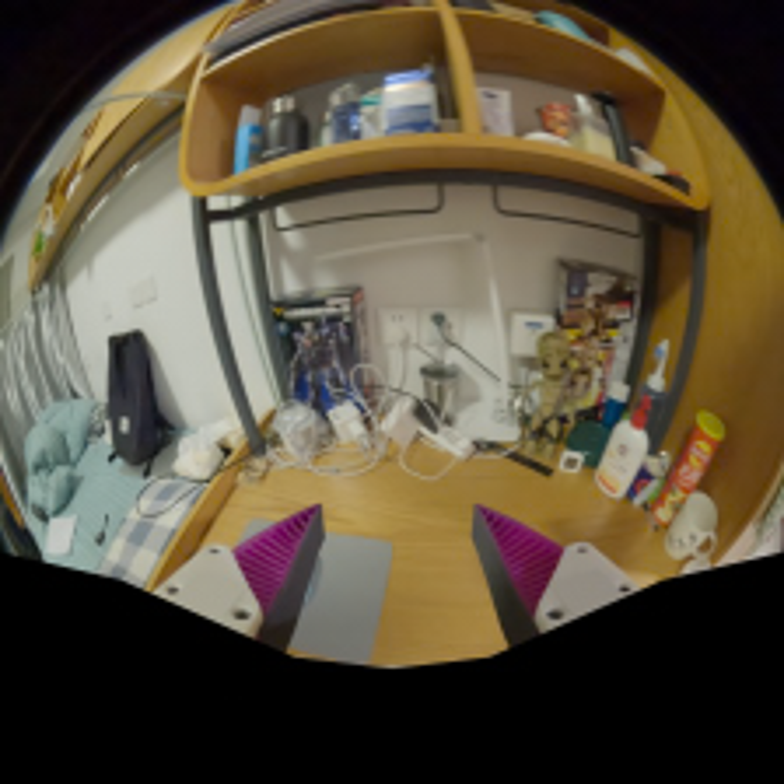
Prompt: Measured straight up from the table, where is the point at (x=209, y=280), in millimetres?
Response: 394 mm

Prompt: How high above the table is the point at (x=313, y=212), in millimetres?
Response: 481 mm

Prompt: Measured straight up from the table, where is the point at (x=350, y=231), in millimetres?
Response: 426 mm

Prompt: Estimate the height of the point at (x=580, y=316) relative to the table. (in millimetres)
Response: 261 mm

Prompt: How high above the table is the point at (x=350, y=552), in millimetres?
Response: 0 mm

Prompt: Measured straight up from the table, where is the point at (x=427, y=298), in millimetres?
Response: 269 mm

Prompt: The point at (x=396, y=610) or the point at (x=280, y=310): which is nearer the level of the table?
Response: the point at (x=396, y=610)

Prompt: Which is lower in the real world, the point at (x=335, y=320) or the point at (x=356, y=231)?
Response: the point at (x=335, y=320)

